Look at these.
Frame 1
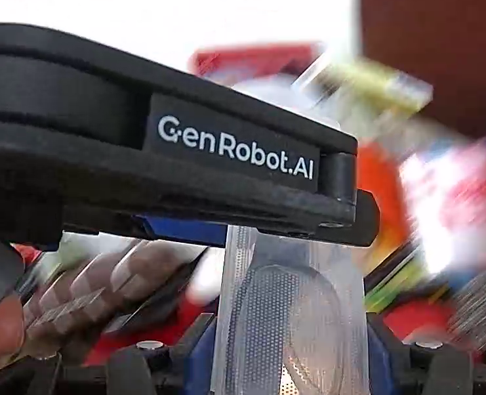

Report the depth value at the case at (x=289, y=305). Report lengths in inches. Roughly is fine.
5 in.
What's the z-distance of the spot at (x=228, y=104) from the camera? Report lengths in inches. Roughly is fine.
3 in.
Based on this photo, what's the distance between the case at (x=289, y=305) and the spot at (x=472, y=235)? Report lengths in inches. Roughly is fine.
11 in.
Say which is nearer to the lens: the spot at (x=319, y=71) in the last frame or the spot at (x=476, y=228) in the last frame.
The spot at (x=476, y=228) in the last frame.
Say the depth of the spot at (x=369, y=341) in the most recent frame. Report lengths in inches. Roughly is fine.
4 in.
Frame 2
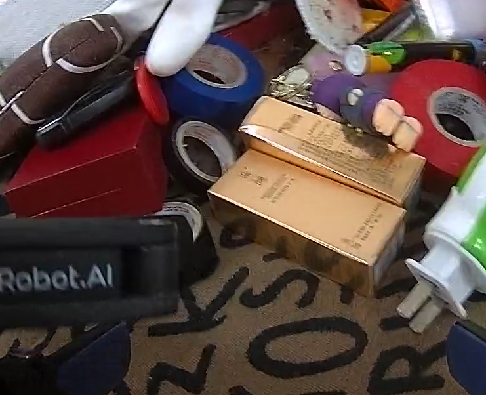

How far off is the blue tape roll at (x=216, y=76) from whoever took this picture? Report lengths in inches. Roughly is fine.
10 in.
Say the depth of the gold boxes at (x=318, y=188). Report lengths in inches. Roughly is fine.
8 in.
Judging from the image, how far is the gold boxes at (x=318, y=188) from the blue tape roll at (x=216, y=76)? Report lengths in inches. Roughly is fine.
4 in.
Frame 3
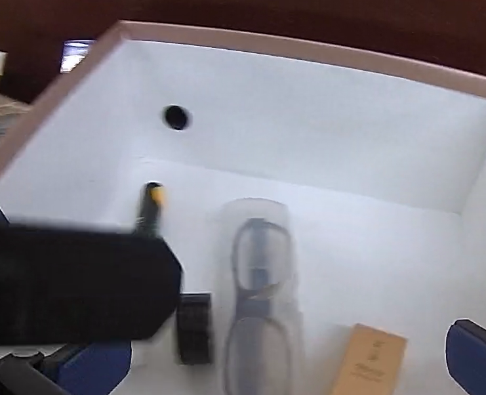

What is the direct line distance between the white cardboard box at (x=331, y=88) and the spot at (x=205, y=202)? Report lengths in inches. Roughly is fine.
5 in.
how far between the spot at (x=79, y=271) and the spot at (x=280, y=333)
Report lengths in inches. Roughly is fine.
8 in.
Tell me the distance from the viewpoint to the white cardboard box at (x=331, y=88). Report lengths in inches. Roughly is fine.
12 in.
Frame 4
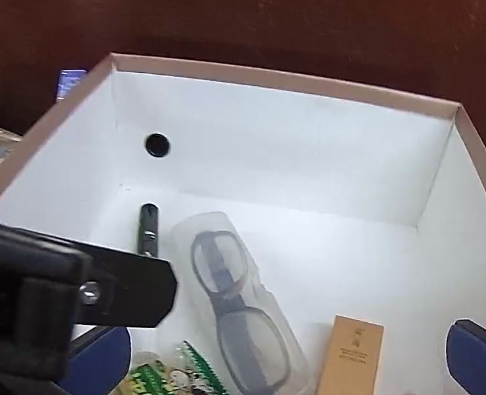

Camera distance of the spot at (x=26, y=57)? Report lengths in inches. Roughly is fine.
15 in.
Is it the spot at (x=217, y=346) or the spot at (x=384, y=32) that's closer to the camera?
The spot at (x=217, y=346).
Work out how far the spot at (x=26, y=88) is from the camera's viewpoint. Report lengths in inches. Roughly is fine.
16 in.
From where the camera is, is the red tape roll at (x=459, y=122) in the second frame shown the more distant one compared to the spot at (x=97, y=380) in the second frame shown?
Yes.
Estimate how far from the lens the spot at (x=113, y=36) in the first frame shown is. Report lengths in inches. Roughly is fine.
26 in.
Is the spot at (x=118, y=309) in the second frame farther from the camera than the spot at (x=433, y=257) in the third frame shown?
No.
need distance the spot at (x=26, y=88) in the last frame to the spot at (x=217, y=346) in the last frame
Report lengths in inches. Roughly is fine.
11 in.
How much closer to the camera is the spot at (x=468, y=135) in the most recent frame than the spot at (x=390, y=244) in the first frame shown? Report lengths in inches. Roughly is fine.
3 in.
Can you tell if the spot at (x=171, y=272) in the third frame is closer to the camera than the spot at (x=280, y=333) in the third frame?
Yes.
